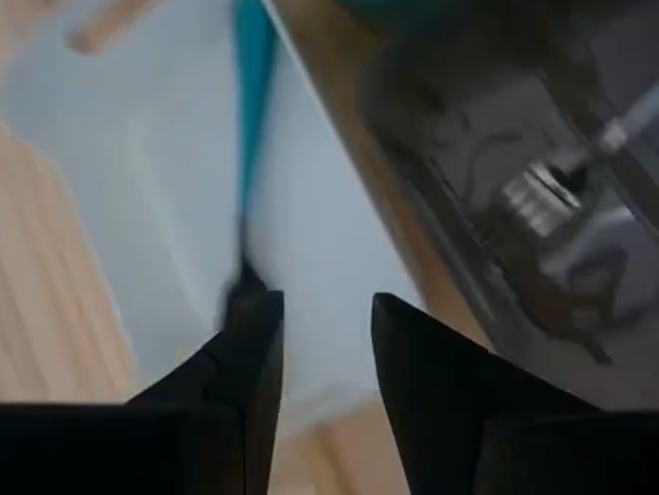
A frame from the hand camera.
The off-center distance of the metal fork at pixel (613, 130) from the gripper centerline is five inches right.
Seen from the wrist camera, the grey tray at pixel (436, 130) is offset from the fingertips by two inches right.
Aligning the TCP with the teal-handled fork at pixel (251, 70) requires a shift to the left.
